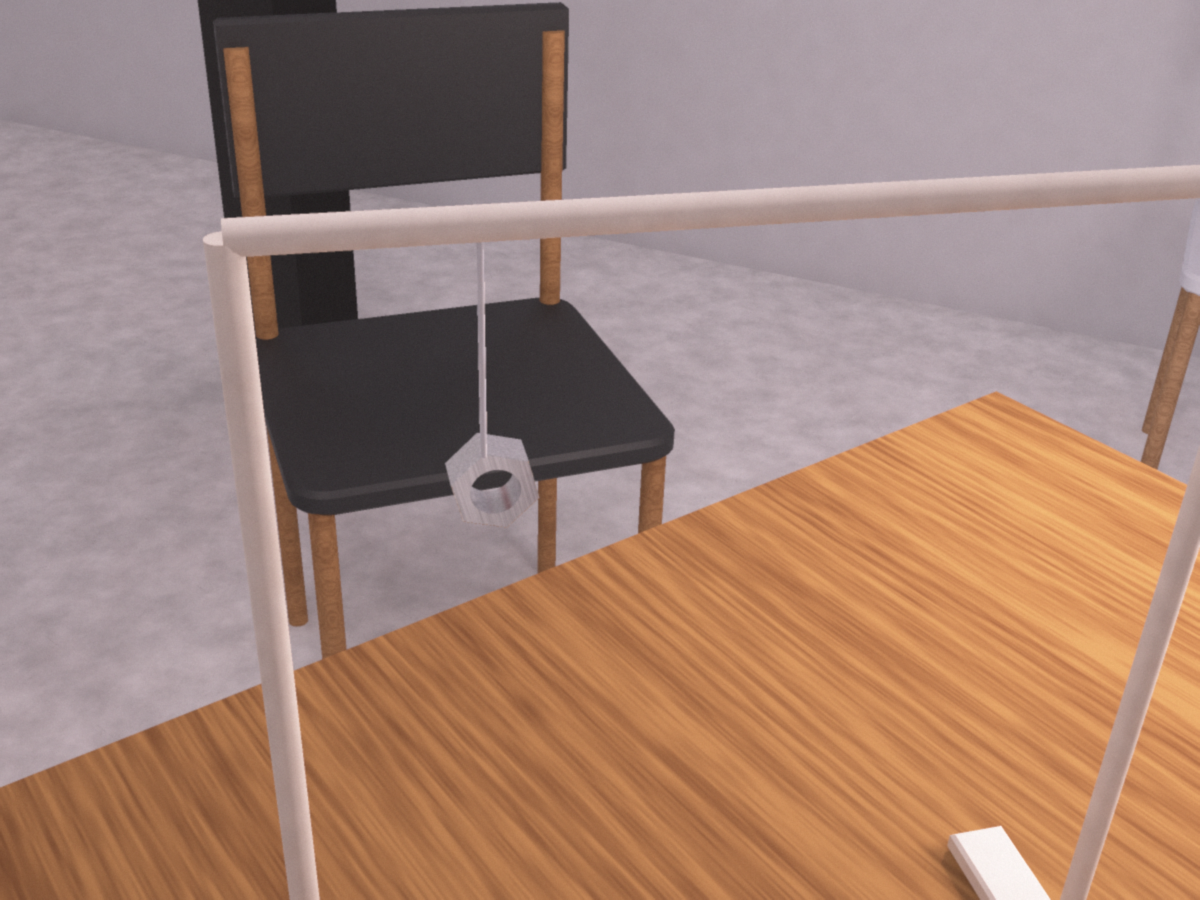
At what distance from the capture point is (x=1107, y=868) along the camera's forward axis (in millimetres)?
684

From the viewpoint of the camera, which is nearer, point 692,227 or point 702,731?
point 692,227

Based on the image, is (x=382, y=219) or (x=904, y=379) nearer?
(x=382, y=219)

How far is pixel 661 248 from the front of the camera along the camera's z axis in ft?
10.41

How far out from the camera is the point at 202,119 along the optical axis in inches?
141.43

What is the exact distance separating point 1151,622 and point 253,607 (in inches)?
13.69

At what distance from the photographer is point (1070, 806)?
2.368 feet

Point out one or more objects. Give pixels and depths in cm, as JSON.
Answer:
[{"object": "nut", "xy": [497, 501], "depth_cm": 42.3}]

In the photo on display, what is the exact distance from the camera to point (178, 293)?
2870mm

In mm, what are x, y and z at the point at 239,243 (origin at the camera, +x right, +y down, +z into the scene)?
(-97, -55, 348)

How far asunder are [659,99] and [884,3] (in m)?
0.56

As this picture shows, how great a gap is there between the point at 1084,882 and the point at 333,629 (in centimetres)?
98.7

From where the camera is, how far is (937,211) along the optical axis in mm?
397

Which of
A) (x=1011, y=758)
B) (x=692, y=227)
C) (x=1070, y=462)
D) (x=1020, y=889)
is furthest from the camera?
(x=1070, y=462)

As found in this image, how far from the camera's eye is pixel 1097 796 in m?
0.57

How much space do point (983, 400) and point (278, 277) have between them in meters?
1.53

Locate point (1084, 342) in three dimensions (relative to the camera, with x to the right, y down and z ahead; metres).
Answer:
(1.042, -0.231, 2.797)

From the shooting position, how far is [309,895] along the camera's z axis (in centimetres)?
47.7
